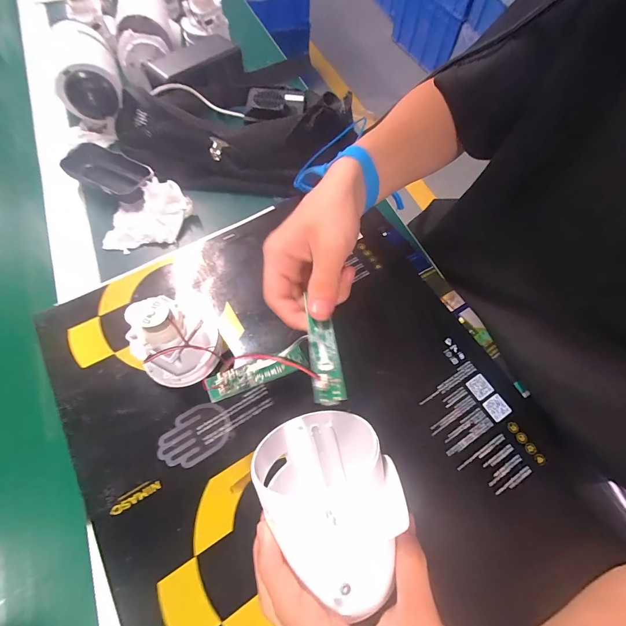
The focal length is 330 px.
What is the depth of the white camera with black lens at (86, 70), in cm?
40.9
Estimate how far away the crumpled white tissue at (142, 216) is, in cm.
35.9
